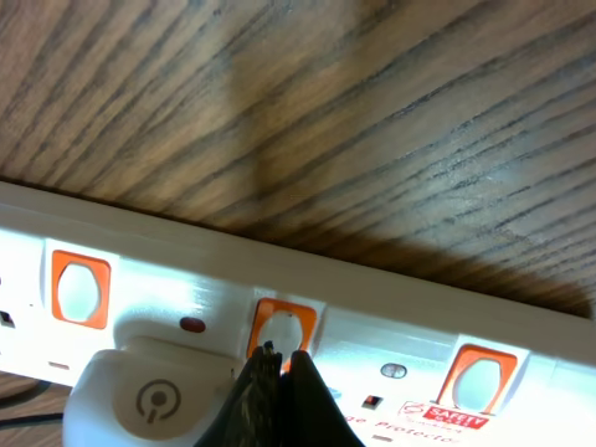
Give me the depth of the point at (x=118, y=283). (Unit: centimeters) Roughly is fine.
10 centimetres
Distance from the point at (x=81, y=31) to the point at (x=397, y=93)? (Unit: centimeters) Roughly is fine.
7 centimetres
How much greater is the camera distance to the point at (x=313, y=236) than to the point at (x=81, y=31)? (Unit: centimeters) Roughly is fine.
3 centimetres
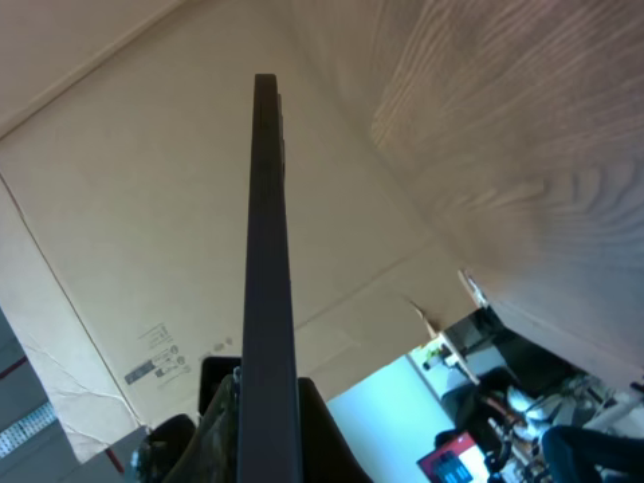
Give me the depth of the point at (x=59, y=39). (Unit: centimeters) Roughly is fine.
64 centimetres
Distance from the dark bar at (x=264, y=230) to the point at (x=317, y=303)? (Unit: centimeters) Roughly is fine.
76 centimetres
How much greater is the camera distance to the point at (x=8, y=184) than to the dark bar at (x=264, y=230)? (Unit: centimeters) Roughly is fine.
70 centimetres
